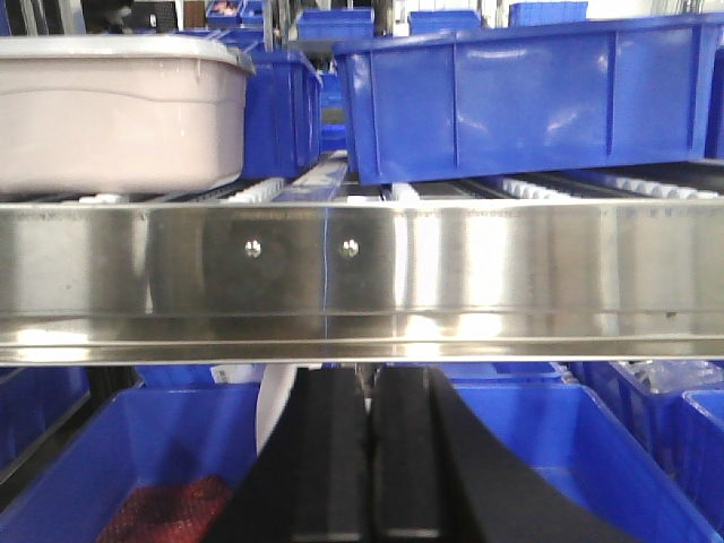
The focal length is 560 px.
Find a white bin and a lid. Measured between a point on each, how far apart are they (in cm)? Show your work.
White bin: at (106, 113), depth ≈ 55.8 cm
Lid: at (24, 45), depth ≈ 52.8 cm
Gap in the image plane ≈ 8.5 cm
Depth gap = 55.8 - 52.8 = 3.0 cm
Distance = √(gap in the image plane² + depth gap²) = √(8.5² + 3.0²) = 9.0 cm
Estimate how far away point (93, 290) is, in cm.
33.7
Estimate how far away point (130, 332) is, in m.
0.346
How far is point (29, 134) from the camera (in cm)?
56.7
